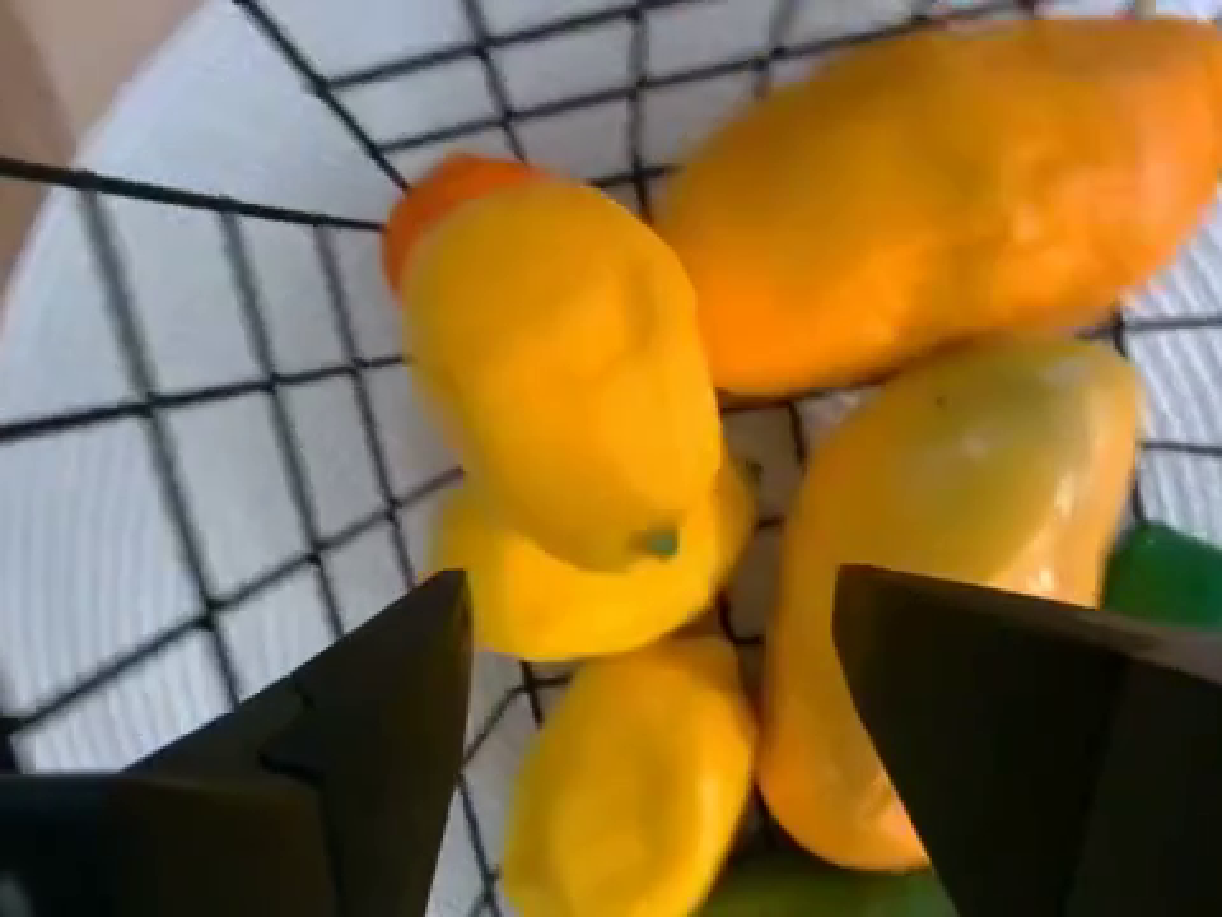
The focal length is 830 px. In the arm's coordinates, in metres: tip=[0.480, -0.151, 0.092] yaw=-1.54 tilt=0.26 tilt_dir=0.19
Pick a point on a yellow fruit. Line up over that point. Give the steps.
Yellow fruit: at (635, 773)
Going straight down, the gripper lands at: (654, 566)
Error right in the image ≈ -0.002 m
Error up in the image ≈ -0.049 m
Image right, in the arm's axes = (cos(yaw), sin(yaw)) = (cos(-1.54), sin(-1.54)) = (0.031, -1.000)
Image up, in the arm's axes = (-sin(yaw), cos(yaw)) = (1.000, 0.031)
Move = error right × image right + error up × image up = -0.002 × (0.031, -1.000) + (-0.049) × (1.000, 0.031) = (-0.049, 0.000) m
New position = tip + move = (0.480, -0.151) + (-0.049, 0.000) = (0.431, -0.151) m
Distance to move = √((-0.049)² + 0.000²) = 0.049 m
Lined up to begin with (within 0.02 m)? 0.049 ≥ 0.02, so no
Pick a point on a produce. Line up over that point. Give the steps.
Produce: at (935, 202)
Going straight down, the gripper lands at: (654, 566)
Error right in the image ≈ 0.046 m
Error up in the image ≈ 0.059 m
Image right, in the arm's axes = (cos(yaw), sin(yaw)) = (cos(-1.54), sin(-1.54)) = (0.031, -1.000)
Image up, in the arm's axes = (-sin(yaw), cos(yaw)) = (1.000, 0.031)
Move = error right × image right + error up × image up = 0.046 × (0.031, -1.000) + 0.059 × (1.000, 0.031) = (0.060, -0.044) m
New position = tip + move = (0.480, -0.151) + (0.060, -0.044) = (0.540, -0.195) m
Distance to move = √(0.060² + (-0.044)²) = 0.074 m
Lined up to begin with (within 0.02 m)? 0.074 ≥ 0.02, so no
